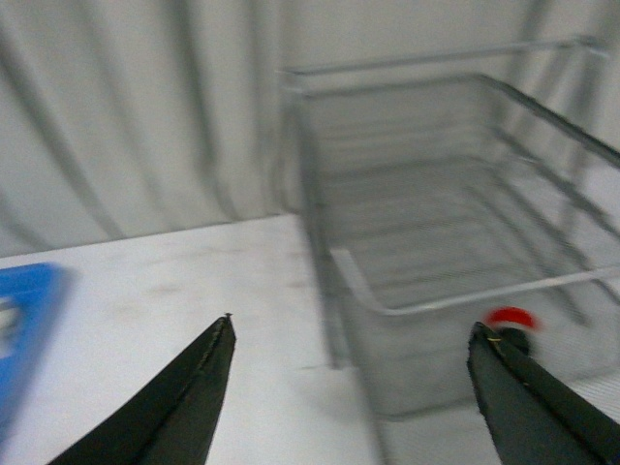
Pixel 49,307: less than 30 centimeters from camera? No.
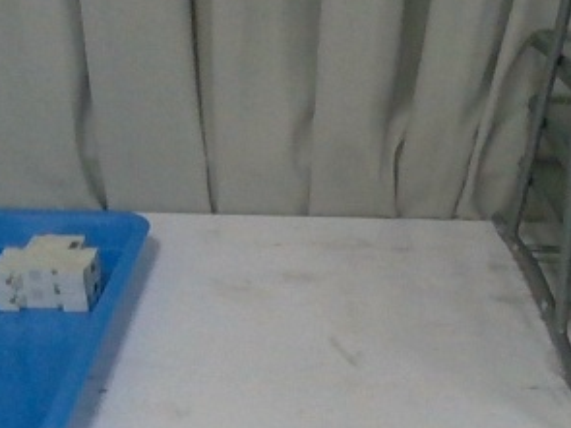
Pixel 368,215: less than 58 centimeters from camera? No.
